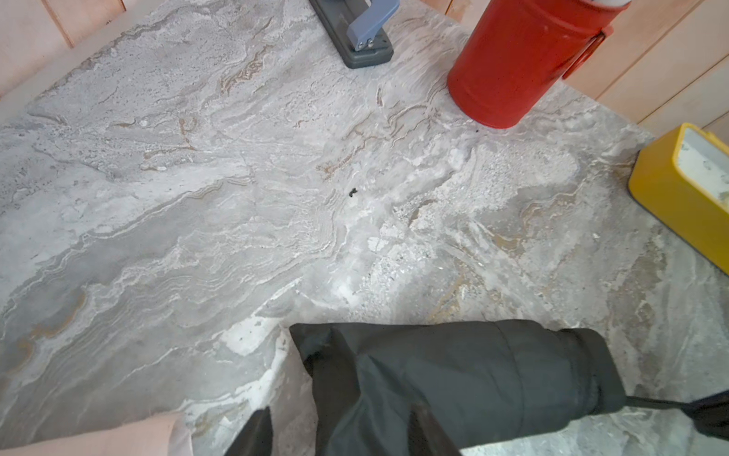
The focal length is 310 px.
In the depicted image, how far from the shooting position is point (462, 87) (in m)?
0.330

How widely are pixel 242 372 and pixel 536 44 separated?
0.321 metres

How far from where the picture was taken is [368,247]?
238 millimetres

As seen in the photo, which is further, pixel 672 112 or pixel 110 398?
pixel 672 112

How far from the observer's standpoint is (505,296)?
0.838 feet

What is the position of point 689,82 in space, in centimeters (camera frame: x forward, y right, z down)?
(45.0, 42.1, -17.7)

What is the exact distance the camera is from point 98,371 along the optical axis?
0.515 ft

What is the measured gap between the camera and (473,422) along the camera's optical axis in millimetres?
168

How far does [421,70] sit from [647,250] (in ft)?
0.930

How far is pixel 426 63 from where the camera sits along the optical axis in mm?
357

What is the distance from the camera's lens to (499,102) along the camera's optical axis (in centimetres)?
31.8

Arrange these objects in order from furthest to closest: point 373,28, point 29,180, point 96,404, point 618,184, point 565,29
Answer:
point 618,184
point 373,28
point 565,29
point 29,180
point 96,404

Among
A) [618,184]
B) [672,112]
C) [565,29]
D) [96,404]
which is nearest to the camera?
[96,404]

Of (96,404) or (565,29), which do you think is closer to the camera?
(96,404)

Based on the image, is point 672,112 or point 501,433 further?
point 672,112

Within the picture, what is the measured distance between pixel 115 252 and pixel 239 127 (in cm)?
12.5

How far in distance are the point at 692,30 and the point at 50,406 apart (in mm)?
688

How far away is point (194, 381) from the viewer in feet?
0.553

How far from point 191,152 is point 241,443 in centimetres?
21.3

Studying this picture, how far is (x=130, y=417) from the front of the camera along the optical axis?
0.153 meters

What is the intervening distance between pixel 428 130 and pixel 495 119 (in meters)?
0.075

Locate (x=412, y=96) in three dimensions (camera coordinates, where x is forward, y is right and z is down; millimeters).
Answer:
(328, 47, -125)

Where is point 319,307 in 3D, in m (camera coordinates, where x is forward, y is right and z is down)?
(0.208, -0.031, 0.051)
